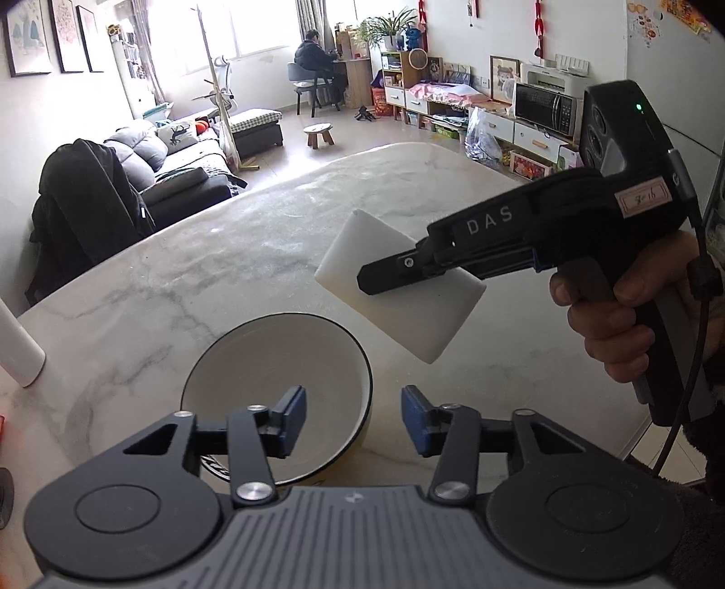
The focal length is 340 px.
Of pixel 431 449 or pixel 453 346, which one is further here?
pixel 453 346

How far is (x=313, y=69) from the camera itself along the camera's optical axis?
10.992 feet

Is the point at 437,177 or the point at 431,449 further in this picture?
the point at 437,177

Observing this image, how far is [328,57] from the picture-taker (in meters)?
3.295

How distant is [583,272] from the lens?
0.144 metres

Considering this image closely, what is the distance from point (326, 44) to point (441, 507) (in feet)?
16.692

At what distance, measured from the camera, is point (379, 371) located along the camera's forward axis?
0.257 meters

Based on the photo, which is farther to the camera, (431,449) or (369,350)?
(369,350)

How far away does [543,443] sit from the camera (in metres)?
0.076

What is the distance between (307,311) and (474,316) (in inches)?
5.99

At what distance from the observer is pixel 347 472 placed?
20.4cm

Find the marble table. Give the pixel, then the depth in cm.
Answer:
(226, 253), 40.2 cm

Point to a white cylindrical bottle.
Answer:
[16, 349]

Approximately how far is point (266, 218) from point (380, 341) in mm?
274

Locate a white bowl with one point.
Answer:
(253, 362)

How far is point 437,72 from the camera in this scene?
253.0 cm

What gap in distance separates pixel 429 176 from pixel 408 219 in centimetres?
13.2

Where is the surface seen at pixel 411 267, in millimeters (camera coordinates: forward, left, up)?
(179, -31, 24)

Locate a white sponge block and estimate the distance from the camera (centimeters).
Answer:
[407,313], 19.3 centimeters

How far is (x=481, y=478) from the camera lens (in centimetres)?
18.5

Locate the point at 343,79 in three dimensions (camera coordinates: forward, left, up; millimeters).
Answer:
(3583, 124, 2987)
